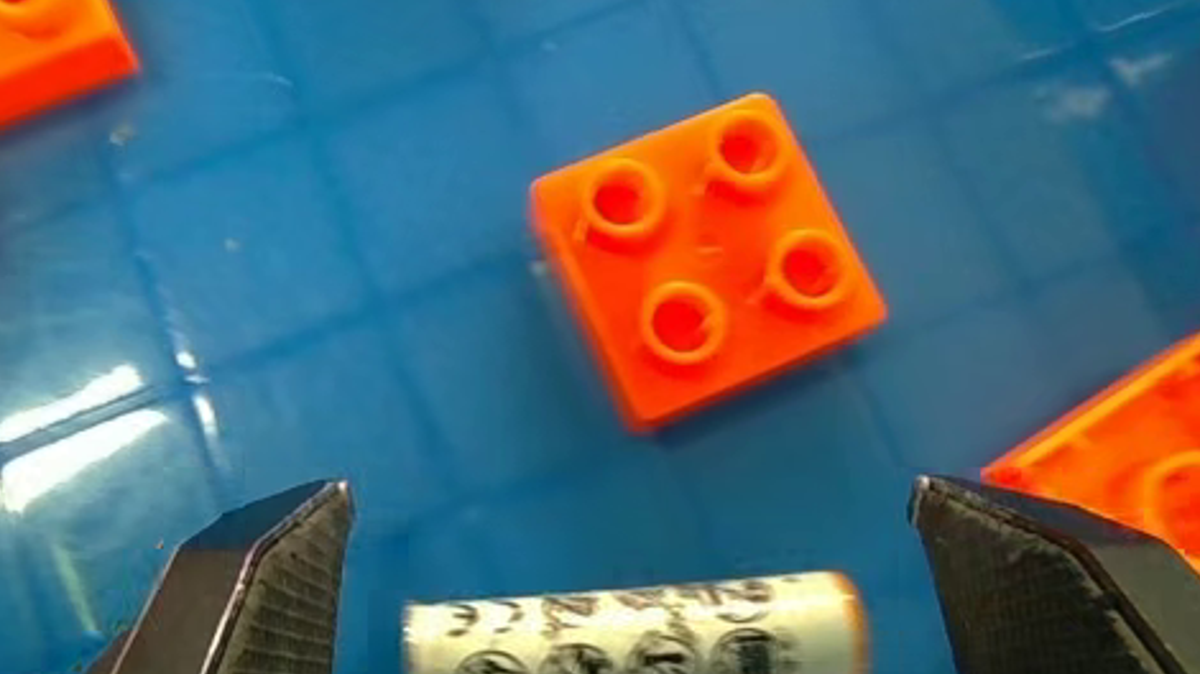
Looking at this photo, what's the depth of the orange cube near (708, 266)?
(A) 2.7 inches
(B) 4.6 inches
(B) 4.6 inches
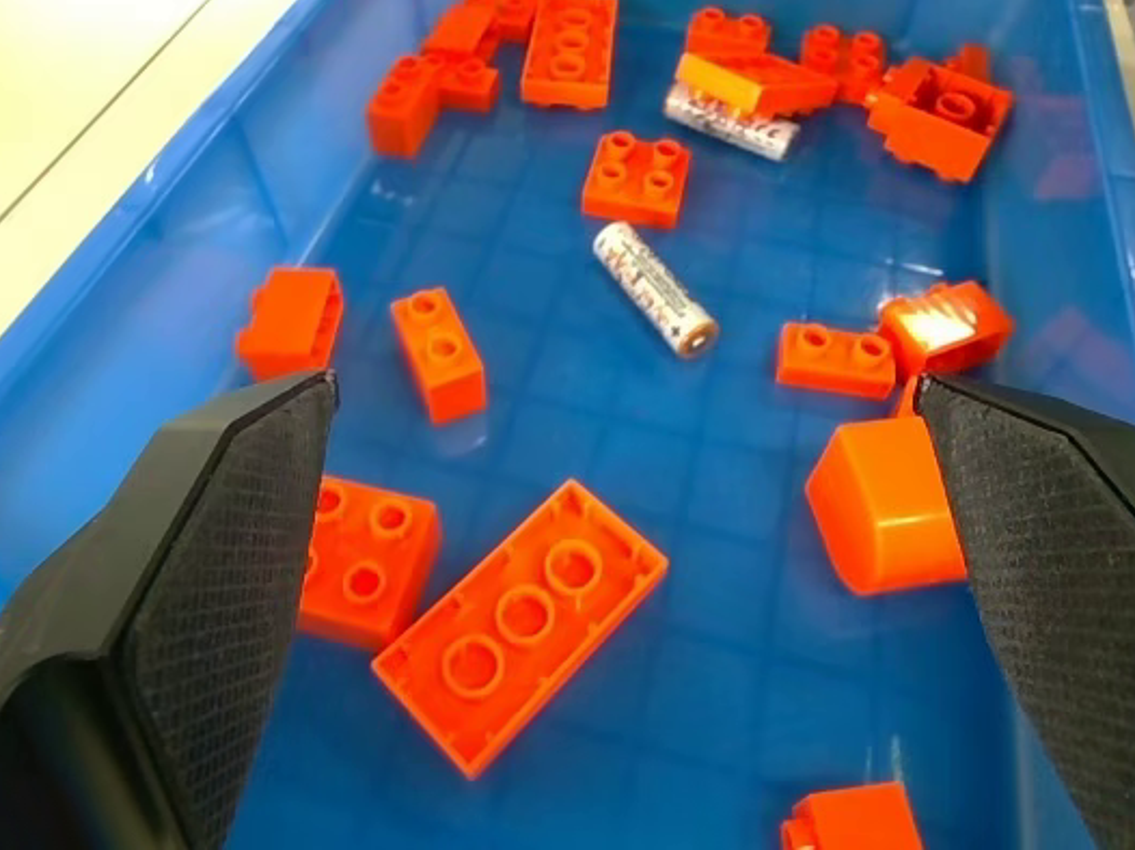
Looking at this photo, what's the depth of the orange brick near (475, 667)?
(A) 6.9 inches
(B) 10.5 inches
(A) 6.9 inches
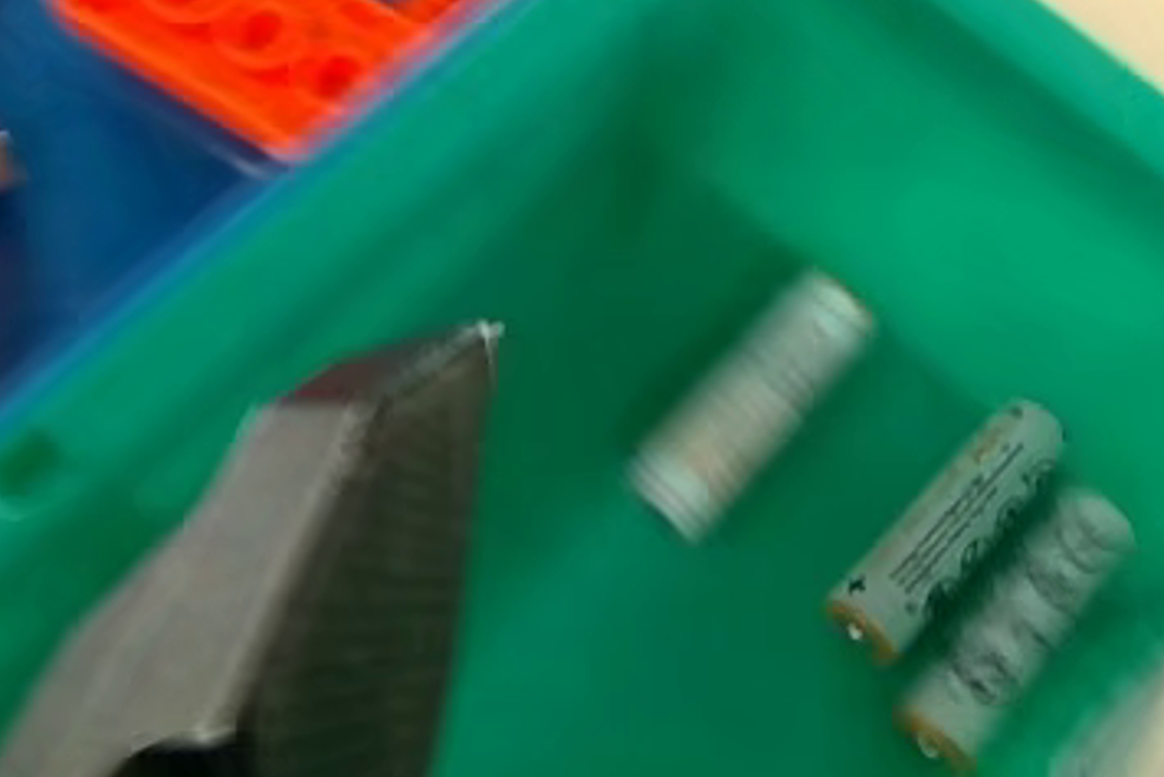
Looking at this photo, what's the depth of the silver battery near (742, 414)?
(A) 4.5 inches
(B) 15.3 inches
(C) 8.3 inches
(C) 8.3 inches
